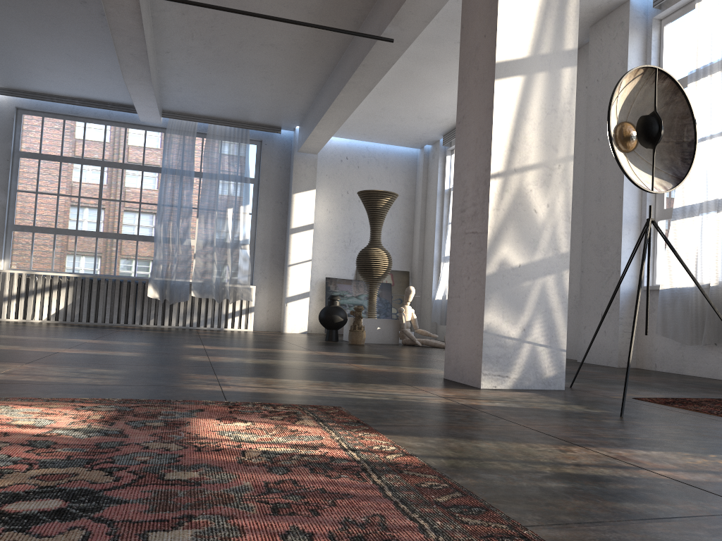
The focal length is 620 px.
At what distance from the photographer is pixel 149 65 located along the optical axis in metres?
8.09

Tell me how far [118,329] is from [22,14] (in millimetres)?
4443

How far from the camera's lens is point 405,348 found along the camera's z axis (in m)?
8.28

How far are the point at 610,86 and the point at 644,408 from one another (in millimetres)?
4844

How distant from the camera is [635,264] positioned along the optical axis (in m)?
6.66

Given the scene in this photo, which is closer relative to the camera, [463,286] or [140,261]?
[463,286]

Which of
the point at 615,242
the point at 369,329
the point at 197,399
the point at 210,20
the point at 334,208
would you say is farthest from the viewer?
the point at 334,208

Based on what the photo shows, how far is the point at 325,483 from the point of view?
1441 mm

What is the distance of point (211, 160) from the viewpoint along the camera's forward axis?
462 inches

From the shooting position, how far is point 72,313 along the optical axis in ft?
35.6

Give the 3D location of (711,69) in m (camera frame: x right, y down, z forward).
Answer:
(3.06, -2.04, 5.91)

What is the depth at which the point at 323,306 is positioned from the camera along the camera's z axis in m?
12.6

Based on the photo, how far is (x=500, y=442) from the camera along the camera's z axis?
2107 millimetres

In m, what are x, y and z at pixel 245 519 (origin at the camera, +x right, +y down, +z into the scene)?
(-0.26, 0.44, 1.16)

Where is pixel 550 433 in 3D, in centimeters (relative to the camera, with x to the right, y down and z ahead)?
(61, 56, 232)

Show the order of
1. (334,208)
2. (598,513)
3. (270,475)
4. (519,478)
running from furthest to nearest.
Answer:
(334,208), (519,478), (270,475), (598,513)

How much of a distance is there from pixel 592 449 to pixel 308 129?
9671 mm

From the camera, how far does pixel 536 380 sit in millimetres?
3888

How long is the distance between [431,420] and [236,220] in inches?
393

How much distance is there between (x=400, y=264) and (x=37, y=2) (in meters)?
7.75

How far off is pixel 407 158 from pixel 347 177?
1.39 m

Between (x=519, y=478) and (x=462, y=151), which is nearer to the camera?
(x=519, y=478)

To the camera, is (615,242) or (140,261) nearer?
(615,242)
